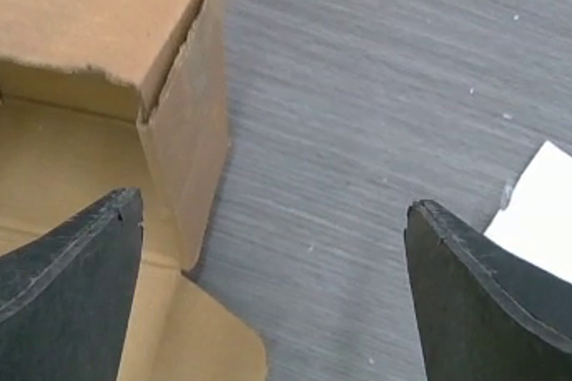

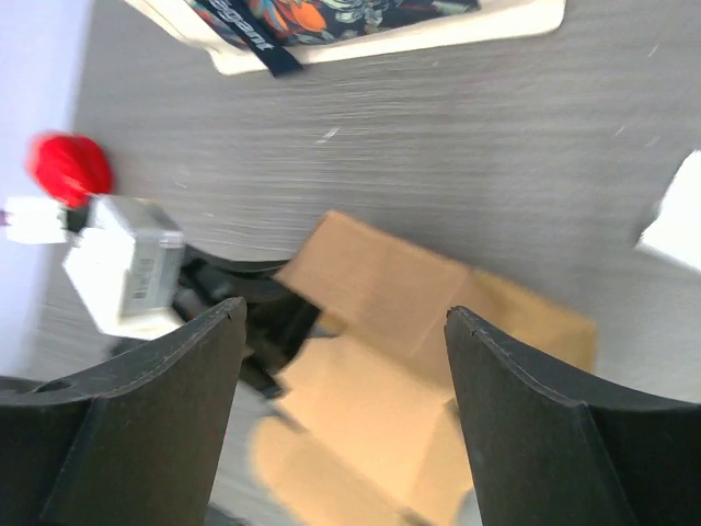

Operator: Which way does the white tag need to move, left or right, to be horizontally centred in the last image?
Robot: Right
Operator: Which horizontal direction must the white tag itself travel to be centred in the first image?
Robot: Left
